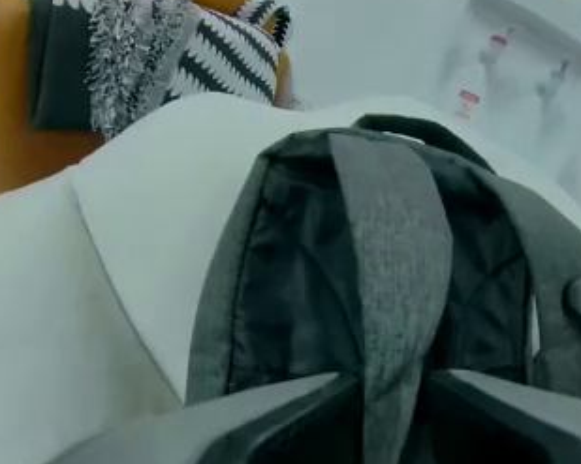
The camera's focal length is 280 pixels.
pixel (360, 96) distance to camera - 709 mm
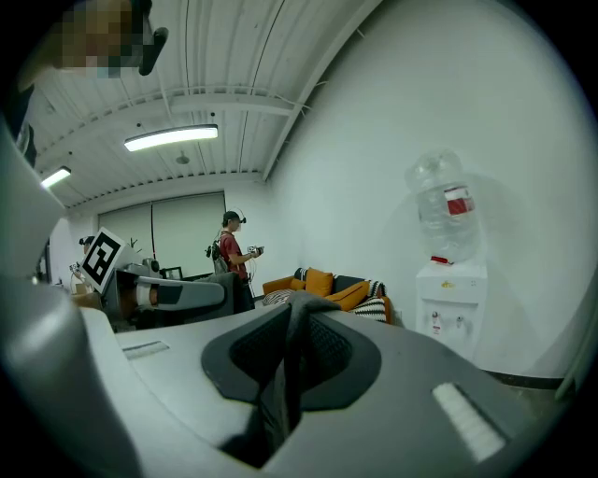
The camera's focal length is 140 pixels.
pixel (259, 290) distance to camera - 2866 mm
